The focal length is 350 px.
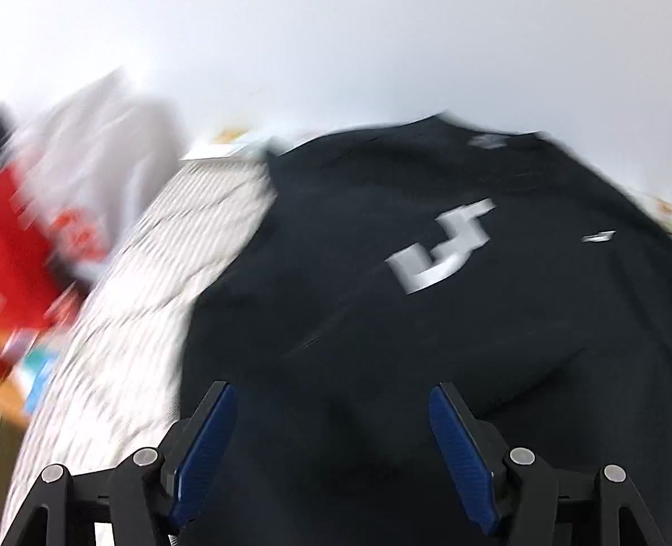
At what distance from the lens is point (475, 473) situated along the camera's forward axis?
0.07 metres

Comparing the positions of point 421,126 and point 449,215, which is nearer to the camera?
point 449,215

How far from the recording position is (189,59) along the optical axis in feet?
1.24

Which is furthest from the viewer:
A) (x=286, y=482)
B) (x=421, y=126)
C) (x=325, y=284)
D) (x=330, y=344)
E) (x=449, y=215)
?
(x=421, y=126)

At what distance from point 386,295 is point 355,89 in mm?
299

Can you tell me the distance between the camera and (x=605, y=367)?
7.79 inches

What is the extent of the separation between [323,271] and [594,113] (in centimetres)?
48.7

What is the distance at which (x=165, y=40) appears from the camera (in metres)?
0.35

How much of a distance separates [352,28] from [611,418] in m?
0.47

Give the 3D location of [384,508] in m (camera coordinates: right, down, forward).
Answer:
(0.026, 0.122, 0.148)

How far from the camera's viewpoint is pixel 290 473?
161mm

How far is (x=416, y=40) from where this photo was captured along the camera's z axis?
0.36 meters

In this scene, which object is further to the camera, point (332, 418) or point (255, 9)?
point (255, 9)

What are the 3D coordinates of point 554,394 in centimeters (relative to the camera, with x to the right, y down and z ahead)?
(14.5, 7.8, 18.4)

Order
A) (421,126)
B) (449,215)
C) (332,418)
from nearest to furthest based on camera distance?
(332,418)
(449,215)
(421,126)

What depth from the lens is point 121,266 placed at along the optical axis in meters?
0.29

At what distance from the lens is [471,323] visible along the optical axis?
241mm

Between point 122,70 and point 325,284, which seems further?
point 122,70

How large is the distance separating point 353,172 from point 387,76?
15.2 cm

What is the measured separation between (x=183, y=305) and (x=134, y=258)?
0.10 meters

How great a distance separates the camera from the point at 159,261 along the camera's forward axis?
293mm

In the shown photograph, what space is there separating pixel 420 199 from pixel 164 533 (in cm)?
35.0

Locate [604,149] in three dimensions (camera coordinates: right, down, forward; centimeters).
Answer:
(43.3, -20.8, 40.8)
